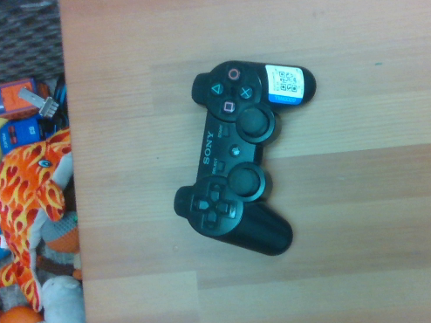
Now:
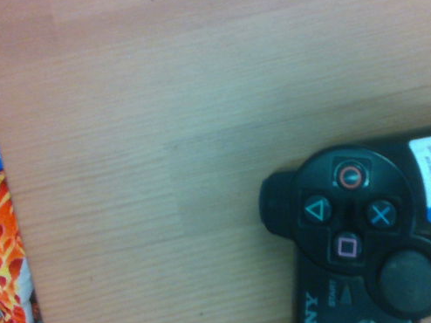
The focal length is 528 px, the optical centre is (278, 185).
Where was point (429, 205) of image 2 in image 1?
[270, 92]
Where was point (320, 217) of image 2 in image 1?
[218, 92]
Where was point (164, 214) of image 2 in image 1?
[145, 102]
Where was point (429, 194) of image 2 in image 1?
[270, 87]
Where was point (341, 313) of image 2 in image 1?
[223, 141]
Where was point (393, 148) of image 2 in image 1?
[256, 65]
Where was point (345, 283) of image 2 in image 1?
[226, 126]
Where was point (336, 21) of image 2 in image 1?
[245, 14]
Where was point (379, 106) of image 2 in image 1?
[263, 58]
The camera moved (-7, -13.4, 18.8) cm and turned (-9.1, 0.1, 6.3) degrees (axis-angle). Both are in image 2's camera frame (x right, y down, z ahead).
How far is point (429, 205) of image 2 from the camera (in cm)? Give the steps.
Match in image 1: (270, 92)
Lens distortion: small
With the camera's turn undone = (270, 92) rotated by (9.1, -0.1, -6.3) degrees = (253, 4)
Shift in y = 4 - 205 = -201 px
Pixels from centre = 4 - 185 = -181 px
Depth = (focal length × move down - pixels from centre × move ahead) / shift = (528 × (-13.4) - (-181) × 18.8) / (-201) = (-7075.2 - (-3402.8)) / (-201) = -3672.4 / (-201) = 18.3 cm
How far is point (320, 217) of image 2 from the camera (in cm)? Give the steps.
Match in image 1: (218, 92)
Lens distortion: small
With the camera's turn undone = (218, 92) rotated by (9.1, -0.1, -6.3) degrees = (200, 10)
Shift in y = 10 - 217 = -207 px
Pixels from centre = 10 - 185 = -175 px
Depth = (focal length × move down - pixels from centre × move ahead) / shift = (528 × (-13.4) - (-175) × 18.8) / (-207) = (-7075.2 - (-3290)) / (-207) = -3785.2 / (-207) = 18.3 cm
